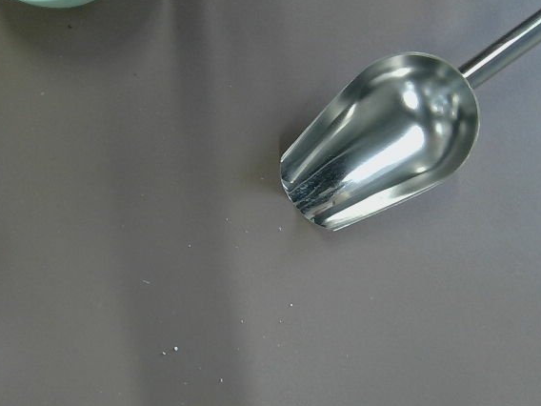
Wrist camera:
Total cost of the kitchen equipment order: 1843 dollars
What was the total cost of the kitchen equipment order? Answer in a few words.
1843 dollars
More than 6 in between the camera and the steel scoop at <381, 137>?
Yep.
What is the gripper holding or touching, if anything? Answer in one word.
Nothing
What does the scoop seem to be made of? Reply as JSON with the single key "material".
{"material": "metal"}
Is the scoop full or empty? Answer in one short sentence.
The scoop is empty.
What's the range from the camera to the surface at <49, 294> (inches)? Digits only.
14.3
